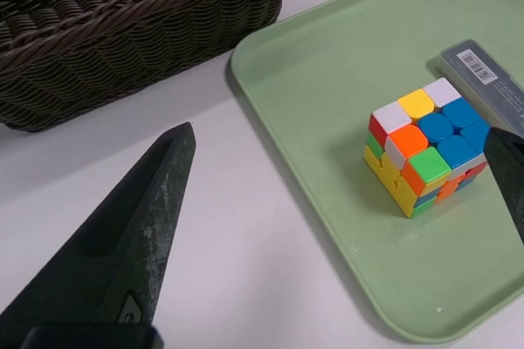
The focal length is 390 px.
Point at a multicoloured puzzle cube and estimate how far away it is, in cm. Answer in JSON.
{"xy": [428, 129], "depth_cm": 22.5}
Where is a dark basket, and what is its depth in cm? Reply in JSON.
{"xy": [21, 58], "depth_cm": 21.2}
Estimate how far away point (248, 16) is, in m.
0.306
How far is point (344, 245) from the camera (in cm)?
25.1
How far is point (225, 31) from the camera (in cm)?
30.8
